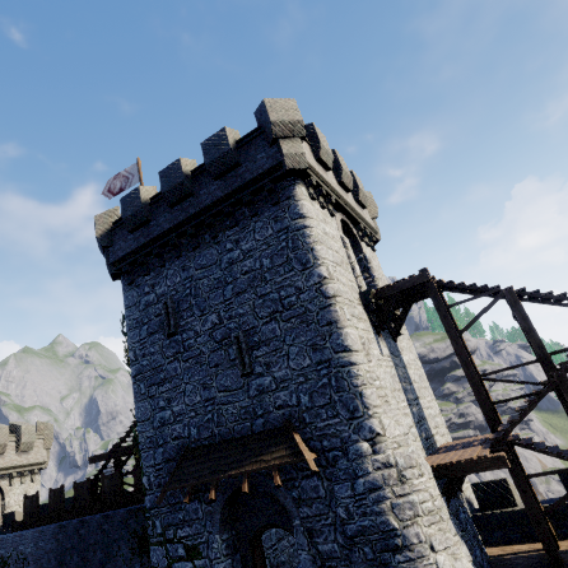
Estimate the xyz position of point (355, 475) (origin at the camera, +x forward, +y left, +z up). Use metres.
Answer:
(12.35, -1.97, -5.39)

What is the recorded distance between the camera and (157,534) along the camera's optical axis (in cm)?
1524

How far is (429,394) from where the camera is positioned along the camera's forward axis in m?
20.1

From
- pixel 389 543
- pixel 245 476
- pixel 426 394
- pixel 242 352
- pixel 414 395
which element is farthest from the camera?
pixel 426 394

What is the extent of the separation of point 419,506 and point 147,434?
33.2ft

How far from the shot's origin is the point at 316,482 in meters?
12.9

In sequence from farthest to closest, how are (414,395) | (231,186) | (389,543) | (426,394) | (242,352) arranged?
(426,394) > (414,395) > (231,186) > (242,352) > (389,543)

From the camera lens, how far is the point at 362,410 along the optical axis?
1265cm

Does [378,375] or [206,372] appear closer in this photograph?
[378,375]

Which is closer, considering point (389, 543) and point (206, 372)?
point (389, 543)

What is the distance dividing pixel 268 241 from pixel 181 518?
409 inches

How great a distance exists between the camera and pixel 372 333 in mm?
15628

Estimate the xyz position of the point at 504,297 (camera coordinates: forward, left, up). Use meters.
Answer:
(16.87, -8.49, -0.43)

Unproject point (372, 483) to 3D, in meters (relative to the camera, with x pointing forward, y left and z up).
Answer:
(12.00, -2.36, -5.42)

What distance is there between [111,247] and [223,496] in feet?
38.8

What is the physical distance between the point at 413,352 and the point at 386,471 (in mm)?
9688

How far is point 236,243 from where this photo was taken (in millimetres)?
15978

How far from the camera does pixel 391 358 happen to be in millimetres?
16561

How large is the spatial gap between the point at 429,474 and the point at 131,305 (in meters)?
13.2

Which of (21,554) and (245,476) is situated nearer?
(245,476)

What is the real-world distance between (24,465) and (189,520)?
74.3ft

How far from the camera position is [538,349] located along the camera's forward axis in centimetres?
1478

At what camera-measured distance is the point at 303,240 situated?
14594 millimetres
